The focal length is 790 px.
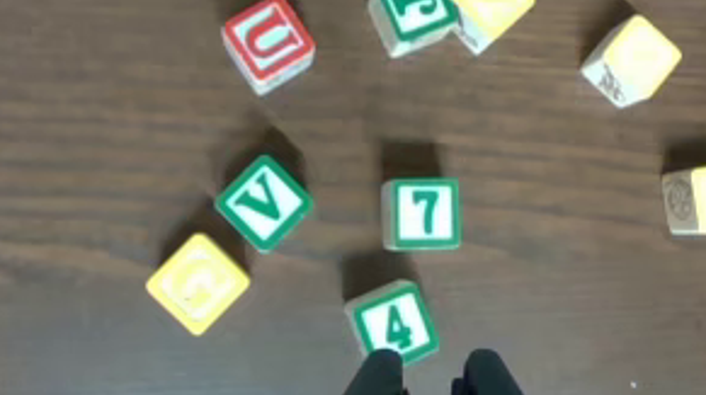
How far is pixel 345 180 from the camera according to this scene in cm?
36.9

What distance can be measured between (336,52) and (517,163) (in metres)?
0.103

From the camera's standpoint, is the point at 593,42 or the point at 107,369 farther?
the point at 593,42

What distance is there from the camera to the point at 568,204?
1.245ft

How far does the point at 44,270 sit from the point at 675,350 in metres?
0.293

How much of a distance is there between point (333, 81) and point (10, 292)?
0.543ft

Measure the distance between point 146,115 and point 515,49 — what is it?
0.177 metres

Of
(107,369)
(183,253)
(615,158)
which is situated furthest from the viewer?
(615,158)

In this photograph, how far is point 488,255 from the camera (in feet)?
1.228

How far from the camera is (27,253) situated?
0.354 m

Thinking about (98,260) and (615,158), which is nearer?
(98,260)

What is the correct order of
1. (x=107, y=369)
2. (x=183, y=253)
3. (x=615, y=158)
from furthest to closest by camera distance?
(x=615, y=158) → (x=107, y=369) → (x=183, y=253)

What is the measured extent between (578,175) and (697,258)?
7.4 centimetres

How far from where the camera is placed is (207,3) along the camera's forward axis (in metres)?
0.367

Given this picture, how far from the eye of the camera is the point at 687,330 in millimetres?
382

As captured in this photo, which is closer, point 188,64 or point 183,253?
point 183,253

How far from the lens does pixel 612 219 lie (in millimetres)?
381

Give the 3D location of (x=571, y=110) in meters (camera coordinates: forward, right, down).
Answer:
(0.382, 0.109, -0.043)

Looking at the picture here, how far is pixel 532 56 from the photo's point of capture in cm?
38.2

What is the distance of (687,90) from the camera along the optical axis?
39.0 cm

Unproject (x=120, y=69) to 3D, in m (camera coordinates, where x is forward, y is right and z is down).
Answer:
(0.362, -0.104, -0.059)

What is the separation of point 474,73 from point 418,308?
118mm

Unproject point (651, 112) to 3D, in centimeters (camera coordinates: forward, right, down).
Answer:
(38.7, 15.2, -4.3)
